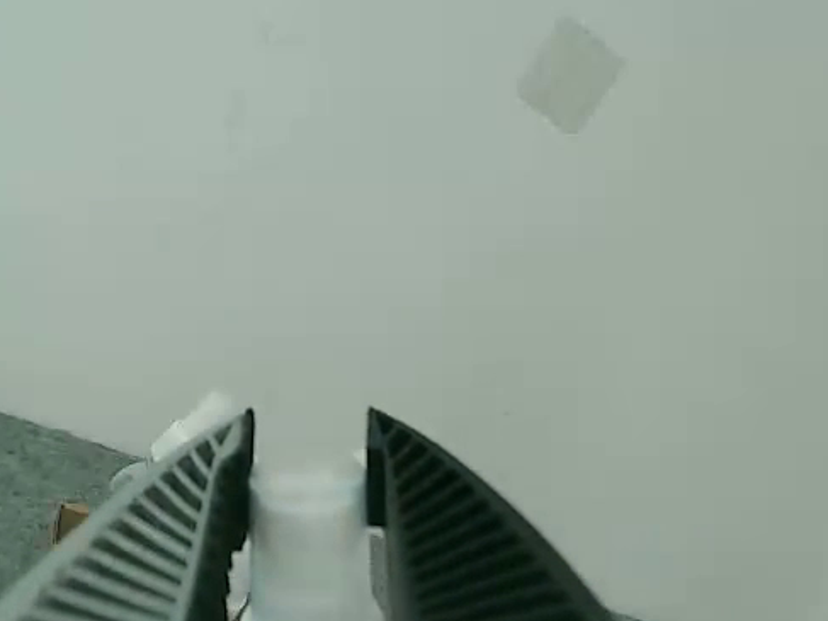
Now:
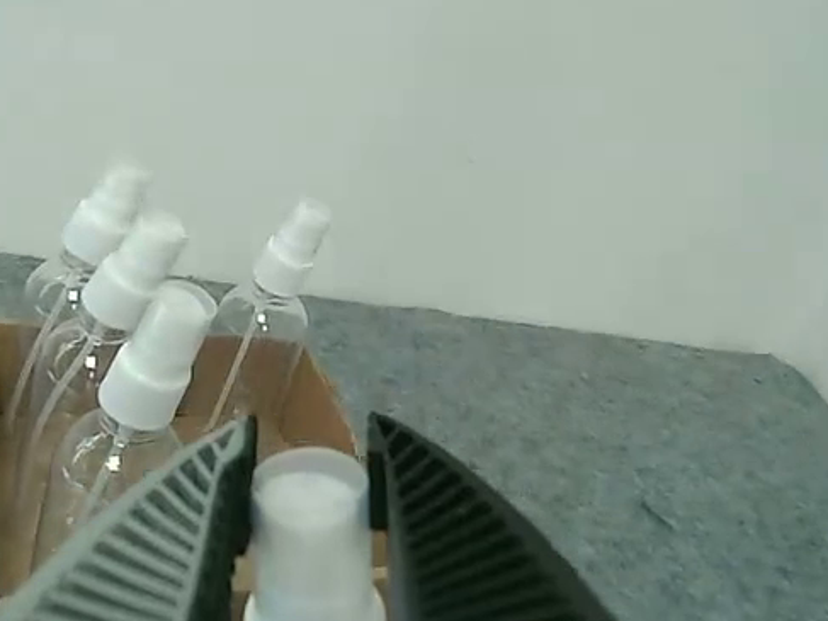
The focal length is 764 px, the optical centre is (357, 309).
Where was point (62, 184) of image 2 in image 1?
[144, 386]
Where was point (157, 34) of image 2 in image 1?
[256, 278]
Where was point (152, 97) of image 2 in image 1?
[239, 327]
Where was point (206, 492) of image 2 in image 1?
on the gripper
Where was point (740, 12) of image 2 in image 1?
[765, 336]
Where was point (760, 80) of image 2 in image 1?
[783, 397]
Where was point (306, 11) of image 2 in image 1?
[384, 278]
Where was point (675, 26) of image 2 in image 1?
[705, 339]
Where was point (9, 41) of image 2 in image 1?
[135, 266]
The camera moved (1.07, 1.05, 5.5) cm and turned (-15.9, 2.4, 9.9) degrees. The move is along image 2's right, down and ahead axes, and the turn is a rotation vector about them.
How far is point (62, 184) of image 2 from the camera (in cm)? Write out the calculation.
Match in image 1: (144, 386)
Lens distortion: small
Corrected for the turn = (144, 386) rotated by (15.9, -2.4, -9.9) degrees = (106, 212)
Disparity in x = 106 - 62 = 44 px
Pixels from centre = 106 - 357 = -251 px
Depth = (focal length × move right - pixels from centre × move ahead) / disparity = (764 × 1.07 - (-251) × 5.5) / 44 = (817.48 - (-1380.5)) / 44 = 2197.98 / 44 = 50.0 cm
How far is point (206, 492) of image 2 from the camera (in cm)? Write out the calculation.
Match in image 1: it moves with the camera, so can't triangulate
Estimated depth ≈ 10.7 cm
